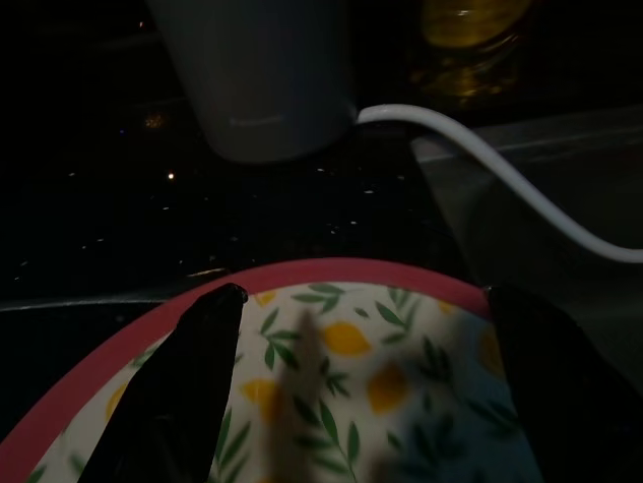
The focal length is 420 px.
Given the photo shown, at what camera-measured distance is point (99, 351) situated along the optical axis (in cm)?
15.3

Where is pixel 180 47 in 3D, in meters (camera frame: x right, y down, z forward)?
(-0.075, -0.103, 0.220)

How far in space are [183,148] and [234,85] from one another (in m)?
0.069

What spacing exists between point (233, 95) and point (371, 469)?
188 millimetres

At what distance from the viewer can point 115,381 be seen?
0.145m

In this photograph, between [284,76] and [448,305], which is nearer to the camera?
[448,305]

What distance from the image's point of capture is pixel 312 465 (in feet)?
0.414

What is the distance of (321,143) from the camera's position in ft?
0.782

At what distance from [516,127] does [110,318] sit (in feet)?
0.892

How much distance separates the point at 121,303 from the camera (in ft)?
0.607

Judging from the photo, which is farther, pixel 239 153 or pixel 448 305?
pixel 239 153

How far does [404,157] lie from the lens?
0.242 m

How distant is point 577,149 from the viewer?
28.1cm

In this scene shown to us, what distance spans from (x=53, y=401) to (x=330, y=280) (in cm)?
10.6

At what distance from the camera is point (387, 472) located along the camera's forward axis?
0.405 ft

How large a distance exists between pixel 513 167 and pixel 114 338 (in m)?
0.258

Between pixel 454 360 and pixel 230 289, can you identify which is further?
pixel 454 360

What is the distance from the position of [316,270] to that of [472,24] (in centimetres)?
20.4

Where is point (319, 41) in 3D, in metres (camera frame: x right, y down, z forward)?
(-0.001, -0.097, 0.200)

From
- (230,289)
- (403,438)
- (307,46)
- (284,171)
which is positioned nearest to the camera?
(230,289)

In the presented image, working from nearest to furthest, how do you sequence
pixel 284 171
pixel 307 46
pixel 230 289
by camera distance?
pixel 230 289, pixel 307 46, pixel 284 171

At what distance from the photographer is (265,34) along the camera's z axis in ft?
0.635

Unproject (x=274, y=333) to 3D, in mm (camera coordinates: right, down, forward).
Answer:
(-17, 34, 156)
